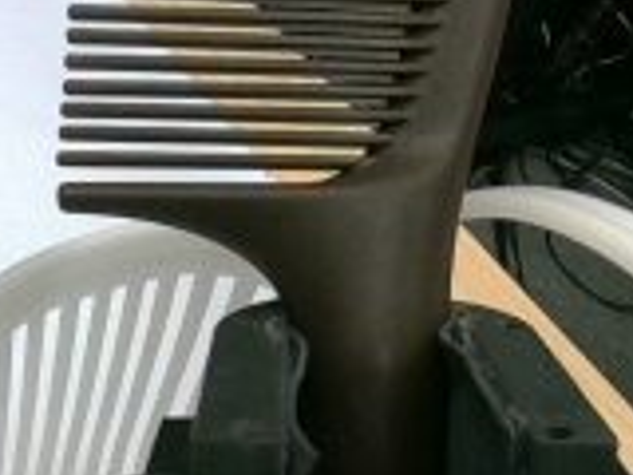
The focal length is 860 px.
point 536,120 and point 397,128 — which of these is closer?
point 397,128

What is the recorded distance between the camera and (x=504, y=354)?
3.44 inches

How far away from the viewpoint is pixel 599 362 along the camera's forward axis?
1400 millimetres

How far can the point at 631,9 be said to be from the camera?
1.738m

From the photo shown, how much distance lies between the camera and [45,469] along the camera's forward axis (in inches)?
6.91

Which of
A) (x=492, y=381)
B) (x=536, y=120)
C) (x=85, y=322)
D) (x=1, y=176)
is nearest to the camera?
(x=492, y=381)

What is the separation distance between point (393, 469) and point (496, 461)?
0.053ft

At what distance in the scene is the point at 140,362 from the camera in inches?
6.70

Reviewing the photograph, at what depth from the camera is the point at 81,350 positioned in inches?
6.24

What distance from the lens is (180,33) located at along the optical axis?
8.9 centimetres

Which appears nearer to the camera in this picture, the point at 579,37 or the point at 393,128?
the point at 393,128

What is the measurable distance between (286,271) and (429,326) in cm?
1.6

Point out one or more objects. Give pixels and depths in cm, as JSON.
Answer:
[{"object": "dark brown comb", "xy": [358, 326], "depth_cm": 8.7}]

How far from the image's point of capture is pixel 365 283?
8.7 centimetres

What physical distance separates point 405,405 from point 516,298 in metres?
0.290

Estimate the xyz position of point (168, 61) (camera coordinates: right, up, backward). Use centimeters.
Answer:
(-1.5, 1.8, -9.0)

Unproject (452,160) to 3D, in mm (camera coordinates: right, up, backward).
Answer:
(14, 8, -88)
